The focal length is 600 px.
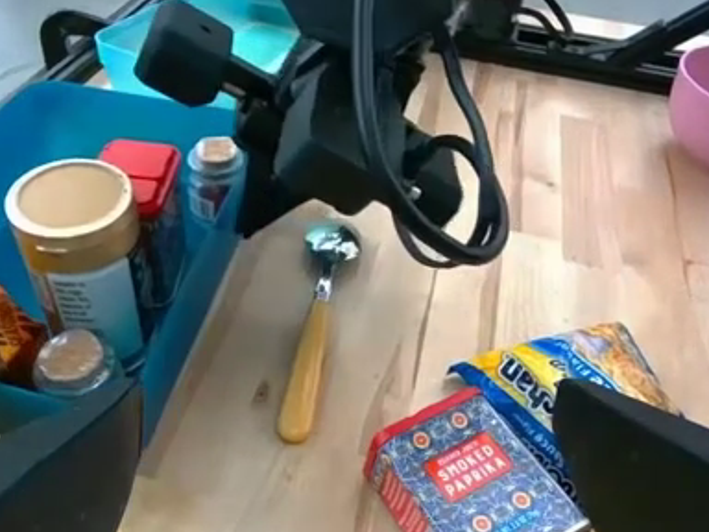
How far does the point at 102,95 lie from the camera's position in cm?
43.3

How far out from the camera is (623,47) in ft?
2.155

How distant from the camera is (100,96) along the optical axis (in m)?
0.433

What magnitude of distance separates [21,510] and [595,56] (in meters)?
0.710

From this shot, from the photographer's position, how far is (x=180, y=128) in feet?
1.421

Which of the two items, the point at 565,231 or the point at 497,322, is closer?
the point at 497,322

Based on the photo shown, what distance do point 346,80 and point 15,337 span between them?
0.197 m

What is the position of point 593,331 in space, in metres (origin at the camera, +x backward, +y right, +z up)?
(-0.367, 0.141, -0.040)

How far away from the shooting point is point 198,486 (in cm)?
29.5

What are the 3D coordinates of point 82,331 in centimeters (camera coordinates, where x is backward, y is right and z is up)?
(-28.0, -13.3, -3.2)

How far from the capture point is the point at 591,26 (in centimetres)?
75.2

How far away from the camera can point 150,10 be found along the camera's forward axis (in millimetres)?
543

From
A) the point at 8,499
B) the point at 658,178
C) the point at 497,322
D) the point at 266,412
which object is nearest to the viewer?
the point at 8,499

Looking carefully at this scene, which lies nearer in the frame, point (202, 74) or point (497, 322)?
point (202, 74)

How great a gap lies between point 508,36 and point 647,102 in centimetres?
15.9

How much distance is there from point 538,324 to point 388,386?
0.117 m

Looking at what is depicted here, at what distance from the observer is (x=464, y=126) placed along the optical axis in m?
0.576

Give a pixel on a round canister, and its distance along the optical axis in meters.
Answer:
(74,237), 0.256 meters
